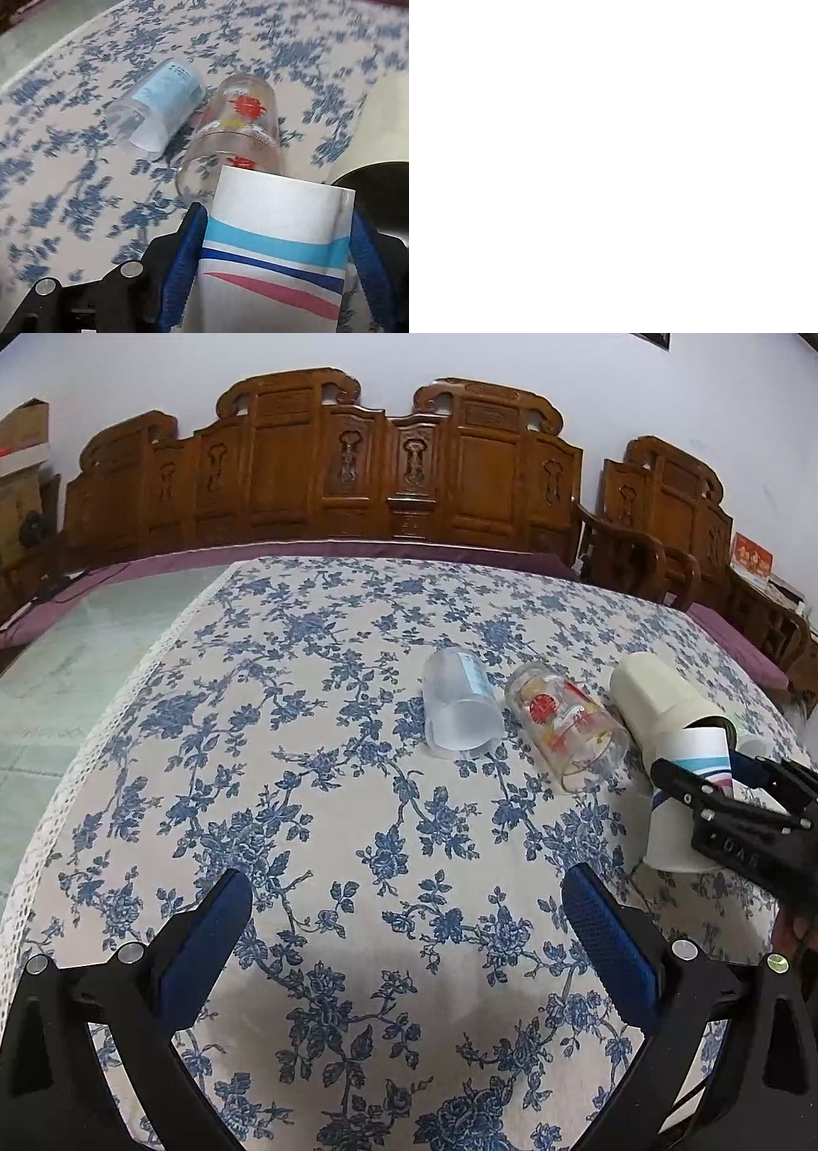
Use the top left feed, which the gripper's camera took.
How far does the spot at pixel [403, 239] lie from the point of view of this shot? Roughly is fine. Reply in plain English. -> The depth of the spot at pixel [403, 239] is 159mm.
Tell me the distance between the floral tablecloth at [54, 146] and the white paper cup at [268, 290]. Roughly is fine. Reply in plain English. -> Straight-line distance, the floral tablecloth at [54, 146] to the white paper cup at [268, 290]: 275mm.
What's the camera depth reading for the spot at pixel [197, 156]? Roughly is fine. Reply in plain English. -> The distance from the camera to the spot at pixel [197, 156] is 179mm.
What is the true 3D distance from the cream steel-lined tumbler at [407, 157] to the spot at pixel [197, 156]? Roughly is fine. Reply in plain English. -> As the crow flies, the cream steel-lined tumbler at [407, 157] to the spot at pixel [197, 156] is 113mm.
The cream steel-lined tumbler at [407, 157] and the floral tablecloth at [54, 146]: which one is nearer to the camera? Reply in plain English. -> When the cream steel-lined tumbler at [407, 157] and the floral tablecloth at [54, 146] are compared by distance to the camera, the closer is the cream steel-lined tumbler.
Need depth of the white paper cup at [268, 290] from the camera. Roughly is fine. Reply in plain English. -> By my estimate, the white paper cup at [268, 290] is 85mm from the camera.
Depth-wise, which is further back, the spot at pixel [31, 109] or the spot at pixel [160, 85]? Reply in plain English. -> Between the spot at pixel [31, 109] and the spot at pixel [160, 85], the one lying at greater depth is the spot at pixel [31, 109].
What is the depth value of the spot at pixel [117, 286]? Roughly is fine. Reply in plain English. -> The spot at pixel [117, 286] appears at a camera distance of 77mm.
